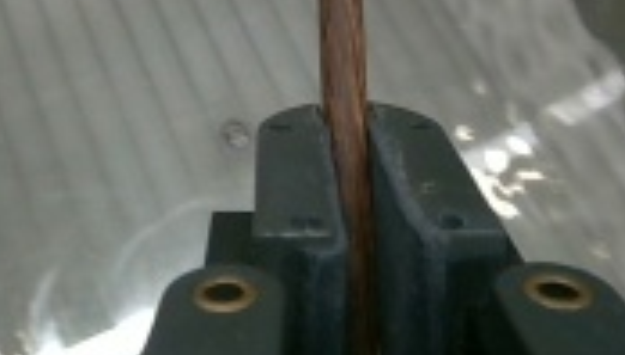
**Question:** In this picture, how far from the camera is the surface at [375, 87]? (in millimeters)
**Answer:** Looks like 215 mm.

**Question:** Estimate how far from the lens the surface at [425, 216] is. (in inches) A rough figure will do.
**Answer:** It's roughly 3 in from the lens.

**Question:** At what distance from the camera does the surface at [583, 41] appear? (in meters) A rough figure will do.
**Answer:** It's 0.22 m away.

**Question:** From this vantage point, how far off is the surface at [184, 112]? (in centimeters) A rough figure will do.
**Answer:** I'd say 21 cm.

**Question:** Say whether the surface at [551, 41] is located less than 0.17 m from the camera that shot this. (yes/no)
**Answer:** no

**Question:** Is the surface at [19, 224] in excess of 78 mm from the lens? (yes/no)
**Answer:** yes

